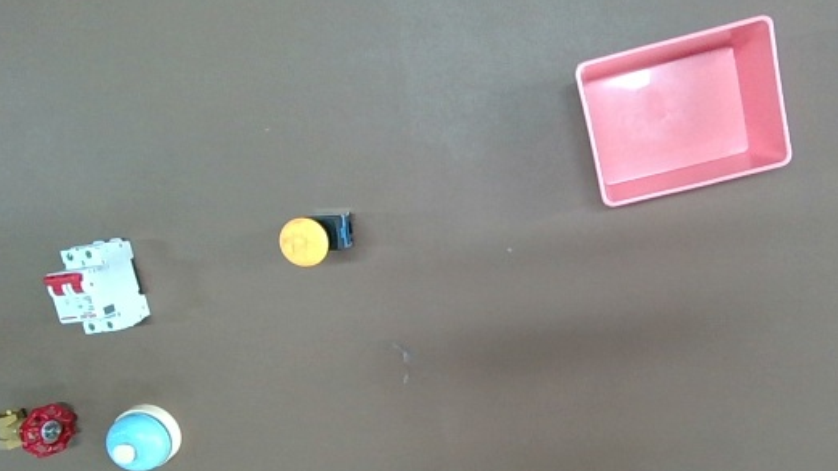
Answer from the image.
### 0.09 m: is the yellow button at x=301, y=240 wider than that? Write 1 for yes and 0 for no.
0

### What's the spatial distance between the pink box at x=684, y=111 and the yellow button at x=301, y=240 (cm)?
33.3 cm.

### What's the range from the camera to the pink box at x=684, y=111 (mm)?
523 mm.

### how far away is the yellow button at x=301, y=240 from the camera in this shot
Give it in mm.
492 mm.

